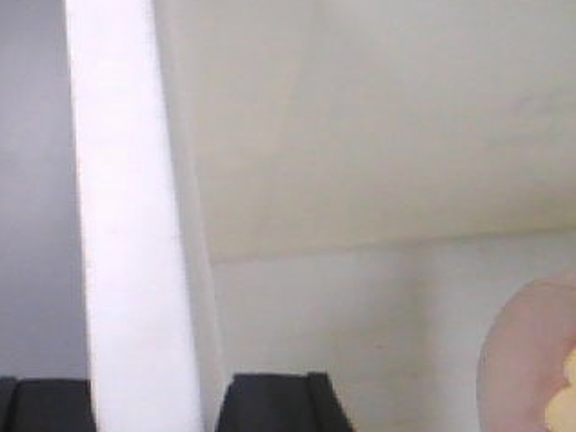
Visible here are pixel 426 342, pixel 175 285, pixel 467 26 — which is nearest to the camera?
pixel 175 285

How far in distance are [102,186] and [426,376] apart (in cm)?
26.2

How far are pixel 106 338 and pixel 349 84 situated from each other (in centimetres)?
17.2

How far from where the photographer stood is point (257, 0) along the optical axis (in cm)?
21.3

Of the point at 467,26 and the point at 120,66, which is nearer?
the point at 120,66

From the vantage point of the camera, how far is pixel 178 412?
0.339ft

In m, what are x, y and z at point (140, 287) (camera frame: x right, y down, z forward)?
(-0.019, 0.009, 0.112)

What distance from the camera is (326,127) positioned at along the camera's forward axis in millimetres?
289

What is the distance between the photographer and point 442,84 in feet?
0.906

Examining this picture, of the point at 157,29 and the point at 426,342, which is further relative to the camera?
the point at 426,342

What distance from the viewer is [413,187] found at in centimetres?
33.9

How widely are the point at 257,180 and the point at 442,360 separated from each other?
108 millimetres

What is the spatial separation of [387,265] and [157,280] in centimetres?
26.9

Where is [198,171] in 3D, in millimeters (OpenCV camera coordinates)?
(-31, -16, 311)

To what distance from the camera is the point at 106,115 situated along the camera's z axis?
120 mm

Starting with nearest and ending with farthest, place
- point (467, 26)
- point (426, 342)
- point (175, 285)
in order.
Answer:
point (175, 285)
point (467, 26)
point (426, 342)

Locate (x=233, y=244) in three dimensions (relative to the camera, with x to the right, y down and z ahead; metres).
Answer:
(-0.022, 0.011, 0.357)

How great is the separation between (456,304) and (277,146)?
0.394 feet

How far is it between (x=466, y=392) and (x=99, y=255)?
0.263 m

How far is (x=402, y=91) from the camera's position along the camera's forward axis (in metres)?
0.277

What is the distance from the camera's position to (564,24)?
0.253 m

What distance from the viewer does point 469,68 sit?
0.270 metres
